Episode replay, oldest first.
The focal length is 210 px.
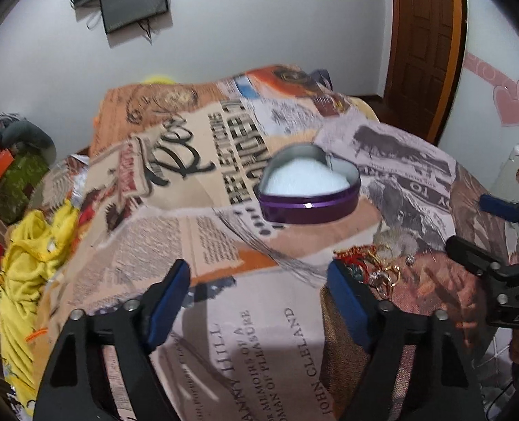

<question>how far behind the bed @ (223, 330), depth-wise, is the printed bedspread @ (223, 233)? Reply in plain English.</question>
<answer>The depth of the printed bedspread @ (223, 233) exceeds that of the bed @ (223, 330) by 0.068 m.</answer>
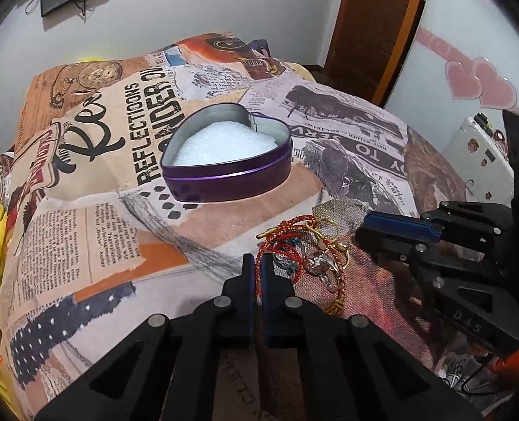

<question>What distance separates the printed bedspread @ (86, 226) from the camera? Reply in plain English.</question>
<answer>From where the picture was taken, the printed bedspread @ (86, 226) is about 0.108 m away.</answer>
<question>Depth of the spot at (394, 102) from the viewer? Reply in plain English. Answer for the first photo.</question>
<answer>Measured from the camera, the spot at (394, 102) is 1.597 m away.</answer>
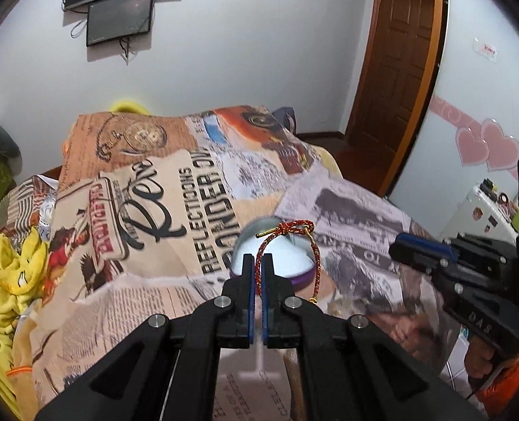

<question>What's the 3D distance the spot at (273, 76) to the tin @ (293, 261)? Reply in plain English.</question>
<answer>distance from the spot at (273, 76) to the tin @ (293, 261) is roughly 1.596 m</answer>
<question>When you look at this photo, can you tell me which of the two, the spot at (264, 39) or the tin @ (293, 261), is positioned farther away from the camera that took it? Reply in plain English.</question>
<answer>Checking the spot at (264, 39) against the tin @ (293, 261), the farther from the camera turns out to be the spot at (264, 39).</answer>
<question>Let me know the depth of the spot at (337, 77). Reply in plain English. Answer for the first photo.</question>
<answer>The image puts the spot at (337, 77) at a depth of 1.504 m.</answer>
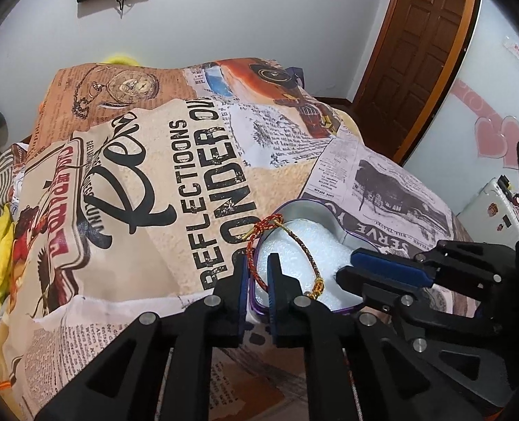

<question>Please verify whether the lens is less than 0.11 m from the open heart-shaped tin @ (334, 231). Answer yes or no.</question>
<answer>No.</answer>
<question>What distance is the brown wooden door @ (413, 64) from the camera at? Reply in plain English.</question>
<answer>The distance from the camera to the brown wooden door @ (413, 64) is 1.070 m.</answer>
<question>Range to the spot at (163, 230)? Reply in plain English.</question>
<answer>The camera is separated from the spot at (163, 230) by 0.170 m.</answer>
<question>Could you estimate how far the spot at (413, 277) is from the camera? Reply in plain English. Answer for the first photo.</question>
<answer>The spot at (413, 277) appears at a camera distance of 0.140 m.</answer>
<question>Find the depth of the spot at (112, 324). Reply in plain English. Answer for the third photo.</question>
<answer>The image puts the spot at (112, 324) at a depth of 0.140 m.</answer>
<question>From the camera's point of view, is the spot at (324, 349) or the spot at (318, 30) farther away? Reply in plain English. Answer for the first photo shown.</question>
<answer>Comparing the spot at (324, 349) and the spot at (318, 30), the more distant object is the spot at (318, 30).</answer>
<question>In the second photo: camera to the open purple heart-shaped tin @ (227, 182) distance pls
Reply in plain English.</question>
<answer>The open purple heart-shaped tin @ (227, 182) sits 0.142 m from the camera.</answer>
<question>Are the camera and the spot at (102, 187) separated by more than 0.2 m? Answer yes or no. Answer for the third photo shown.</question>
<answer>Yes.</answer>
